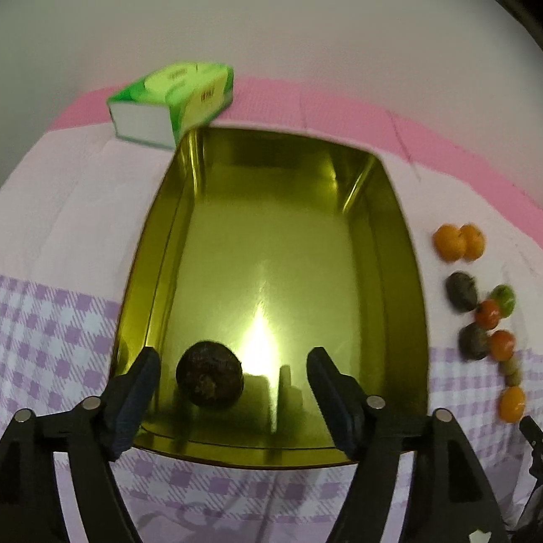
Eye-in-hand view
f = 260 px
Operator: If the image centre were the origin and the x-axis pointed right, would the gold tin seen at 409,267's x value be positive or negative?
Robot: positive
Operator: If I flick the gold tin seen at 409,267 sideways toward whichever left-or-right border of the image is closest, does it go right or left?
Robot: right
